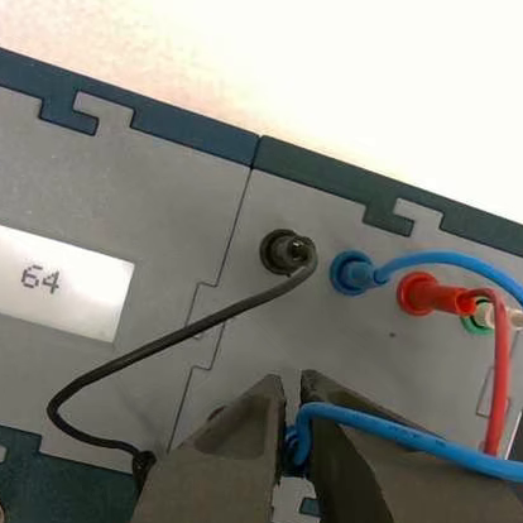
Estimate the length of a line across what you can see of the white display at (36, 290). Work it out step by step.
True size ≈ 2.5 cm
Edge pixels: (28, 320), (50, 239)
Size in pixels = √((50 − 28)² + (320 − 239)²) = 84 px
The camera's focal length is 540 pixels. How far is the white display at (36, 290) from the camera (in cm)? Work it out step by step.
Depth = focal length × true size ÷ size in pixels = 540 × 2.5 ÷ 84 = 16.1 cm
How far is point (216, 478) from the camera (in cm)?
8.1
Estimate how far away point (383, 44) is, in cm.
23.0
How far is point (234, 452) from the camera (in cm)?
8.9
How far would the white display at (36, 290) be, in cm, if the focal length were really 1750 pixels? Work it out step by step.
Depth = focal length × true size ÷ size in pixels = 1750 × 2.5 ÷ 84 = 52.1 cm
